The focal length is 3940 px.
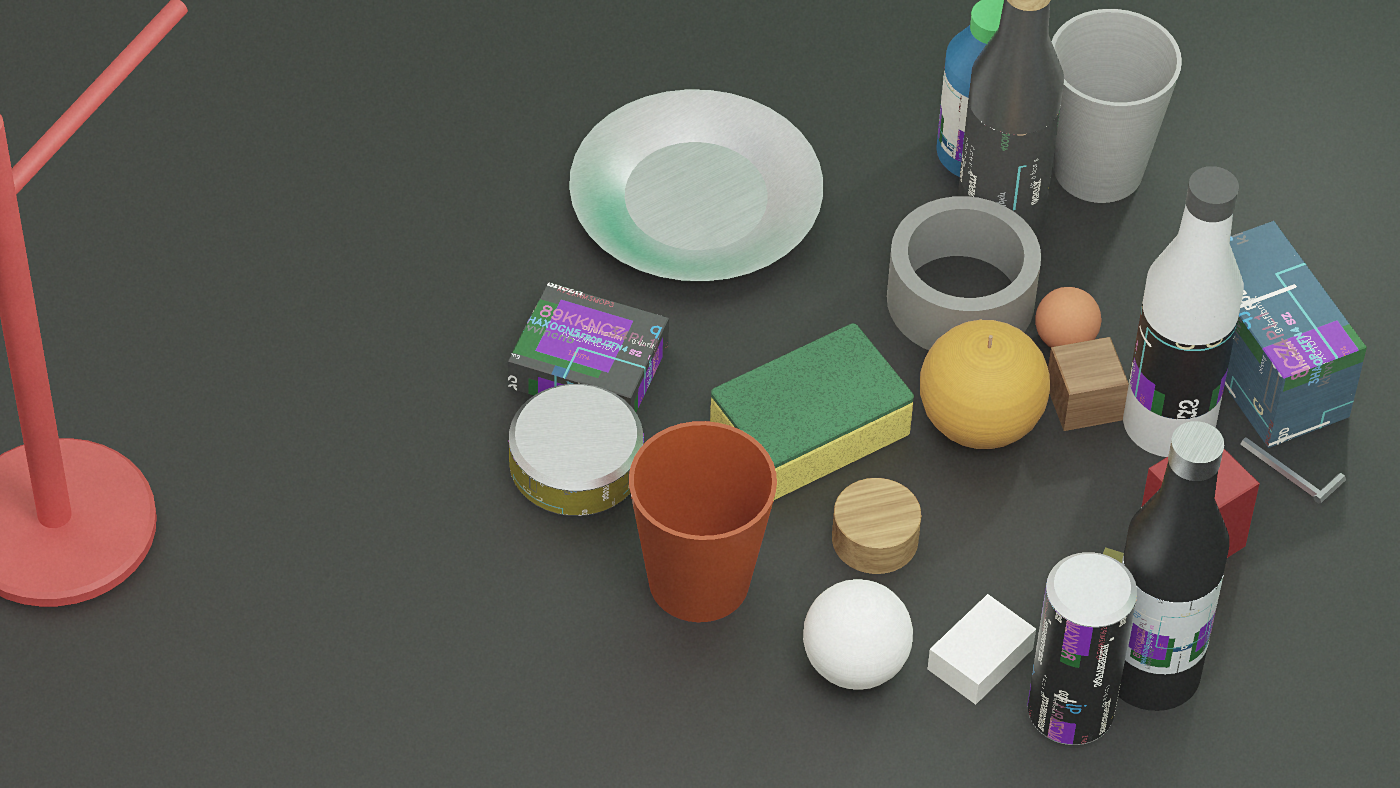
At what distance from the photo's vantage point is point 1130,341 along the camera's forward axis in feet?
8.48

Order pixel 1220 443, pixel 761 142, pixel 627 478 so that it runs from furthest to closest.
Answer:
pixel 761 142 → pixel 627 478 → pixel 1220 443

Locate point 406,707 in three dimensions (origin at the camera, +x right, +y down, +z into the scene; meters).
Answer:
(-0.178, 0.191, 2.394)

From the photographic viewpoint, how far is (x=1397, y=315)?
260.2 cm

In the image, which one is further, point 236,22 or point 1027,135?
point 236,22

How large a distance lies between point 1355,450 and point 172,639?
0.76m

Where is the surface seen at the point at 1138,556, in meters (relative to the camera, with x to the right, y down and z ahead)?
(0.256, 0.095, 2.303)

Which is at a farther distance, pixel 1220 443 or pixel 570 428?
pixel 570 428

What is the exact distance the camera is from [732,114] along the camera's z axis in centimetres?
268.2

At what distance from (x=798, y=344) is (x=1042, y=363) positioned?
17.4 centimetres

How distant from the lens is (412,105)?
269.8 cm

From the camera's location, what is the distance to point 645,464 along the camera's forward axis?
2.40m

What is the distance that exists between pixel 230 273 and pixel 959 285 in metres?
0.48

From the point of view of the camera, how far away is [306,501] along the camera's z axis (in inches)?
97.97

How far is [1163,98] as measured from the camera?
8.450 ft

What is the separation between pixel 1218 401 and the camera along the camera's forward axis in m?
2.50

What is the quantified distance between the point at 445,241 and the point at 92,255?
234 millimetres
